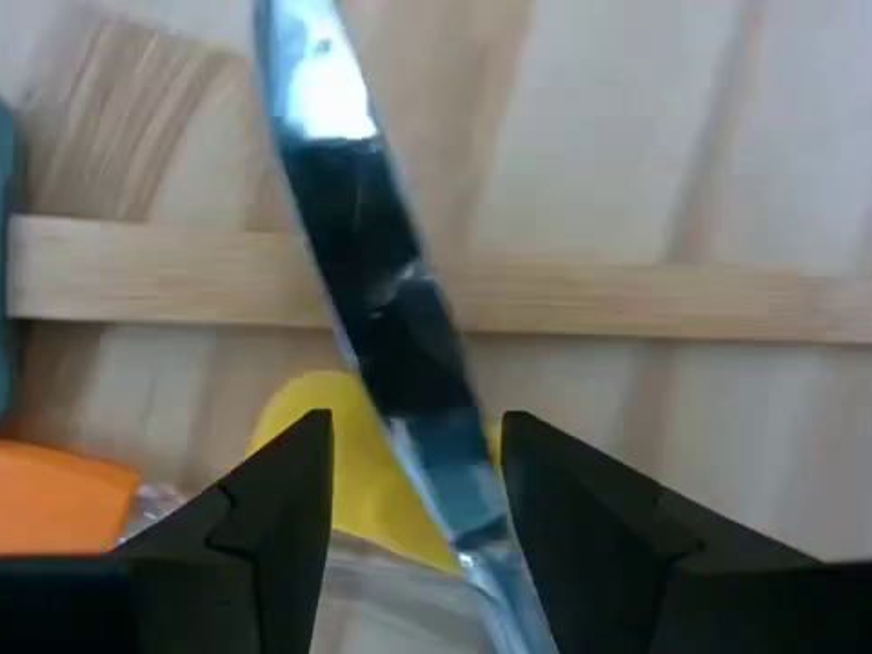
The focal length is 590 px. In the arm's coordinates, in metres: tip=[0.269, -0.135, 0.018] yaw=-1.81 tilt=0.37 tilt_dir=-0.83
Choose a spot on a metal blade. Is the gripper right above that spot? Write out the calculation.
Metal blade: at (371, 289)
Going straight down, the gripper lands at: (421, 434)
Gap right in the image ≈ -0.012 m
Gap up in the image ≈ 0.027 m
Image right, in the arm's axes = (cos(yaw), sin(yaw)) = (cos(-1.81), sin(-1.81)) = (-0.237, -0.972)
Image up, in the arm's axes = (-sin(yaw), cos(yaw)) = (0.972, -0.237)
Move = gap right · image right + gap up · image up = -0.012 · (-0.237, -0.972) + 0.027 · (0.972, -0.237) = (0.029, 0.005) m
Target = tip + move = (0.269, -0.135) + (0.029, 0.005) = (0.298, -0.130) m
Distance to move = √(0.029² + 0.005²) = 0.029 m
Lined up (within 0.02 m)? 0.029 ≥ 0.02, so no
